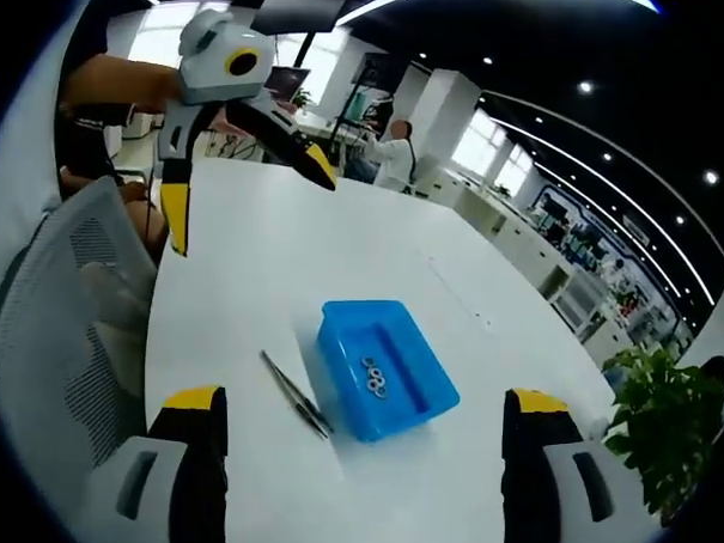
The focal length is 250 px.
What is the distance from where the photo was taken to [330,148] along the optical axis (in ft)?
7.18

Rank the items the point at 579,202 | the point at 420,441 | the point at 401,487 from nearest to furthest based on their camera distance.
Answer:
the point at 401,487 < the point at 420,441 < the point at 579,202

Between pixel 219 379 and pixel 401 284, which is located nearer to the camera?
pixel 219 379

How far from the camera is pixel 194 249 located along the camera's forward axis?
1.120ft

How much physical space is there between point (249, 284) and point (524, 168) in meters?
7.09

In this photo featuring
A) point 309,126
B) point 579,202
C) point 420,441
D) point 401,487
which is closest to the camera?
point 401,487

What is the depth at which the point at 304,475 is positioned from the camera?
0.578ft

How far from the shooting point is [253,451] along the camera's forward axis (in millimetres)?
176

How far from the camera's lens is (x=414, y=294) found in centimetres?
48.9

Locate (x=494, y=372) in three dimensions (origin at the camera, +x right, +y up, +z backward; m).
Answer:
(0.244, -0.185, -0.393)

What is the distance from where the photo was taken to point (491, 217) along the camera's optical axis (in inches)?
117.64

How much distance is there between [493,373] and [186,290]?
514 millimetres

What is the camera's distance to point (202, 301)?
28.0cm

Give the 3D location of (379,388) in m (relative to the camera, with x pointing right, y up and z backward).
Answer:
(0.022, -0.144, -0.288)

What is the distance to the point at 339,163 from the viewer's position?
92.63 inches

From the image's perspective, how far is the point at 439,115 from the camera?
3.56 m

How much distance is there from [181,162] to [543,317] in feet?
3.19

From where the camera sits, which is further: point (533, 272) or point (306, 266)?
point (533, 272)

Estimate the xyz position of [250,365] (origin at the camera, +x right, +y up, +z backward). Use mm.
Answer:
(-124, -103, -248)

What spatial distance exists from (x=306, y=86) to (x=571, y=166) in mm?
5801

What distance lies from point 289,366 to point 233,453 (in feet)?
0.40

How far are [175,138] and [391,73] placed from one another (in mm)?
2022

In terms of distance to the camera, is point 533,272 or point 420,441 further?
point 533,272
